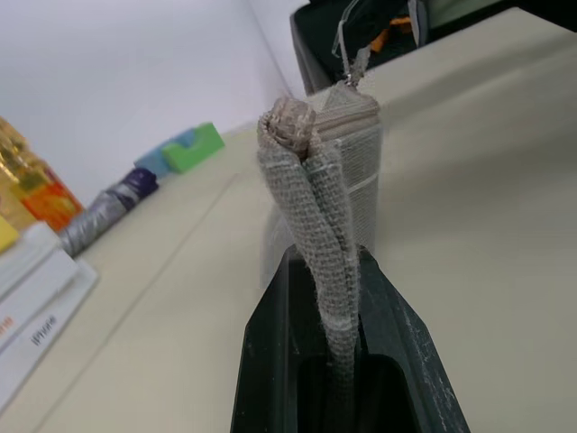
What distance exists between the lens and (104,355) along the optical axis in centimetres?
24.0

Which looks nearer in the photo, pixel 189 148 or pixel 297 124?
pixel 297 124

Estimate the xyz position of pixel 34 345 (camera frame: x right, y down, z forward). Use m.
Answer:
(-0.201, 0.100, 0.281)

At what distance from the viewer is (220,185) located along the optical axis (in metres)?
0.448

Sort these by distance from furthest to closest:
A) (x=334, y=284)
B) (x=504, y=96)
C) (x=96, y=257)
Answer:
(x=96, y=257)
(x=504, y=96)
(x=334, y=284)

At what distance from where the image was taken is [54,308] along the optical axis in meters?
0.307

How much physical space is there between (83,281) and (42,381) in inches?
4.39

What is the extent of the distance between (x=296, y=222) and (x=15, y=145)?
0.593 metres

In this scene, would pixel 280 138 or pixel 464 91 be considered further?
pixel 464 91

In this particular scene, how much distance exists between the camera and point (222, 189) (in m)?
0.428

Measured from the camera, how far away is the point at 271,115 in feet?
0.213

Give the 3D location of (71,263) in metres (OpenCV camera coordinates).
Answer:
(-0.204, 0.042, 0.333)

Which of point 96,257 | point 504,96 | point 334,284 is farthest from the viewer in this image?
point 96,257

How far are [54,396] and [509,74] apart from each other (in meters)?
0.430

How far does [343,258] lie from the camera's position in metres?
0.061

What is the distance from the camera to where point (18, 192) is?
1.603ft

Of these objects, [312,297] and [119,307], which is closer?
[312,297]

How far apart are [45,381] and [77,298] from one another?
0.095 metres

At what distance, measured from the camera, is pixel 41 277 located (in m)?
0.305

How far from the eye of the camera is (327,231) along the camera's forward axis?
0.060 meters

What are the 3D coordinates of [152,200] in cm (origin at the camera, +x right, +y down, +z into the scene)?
(-20.8, -2.9, 54.8)
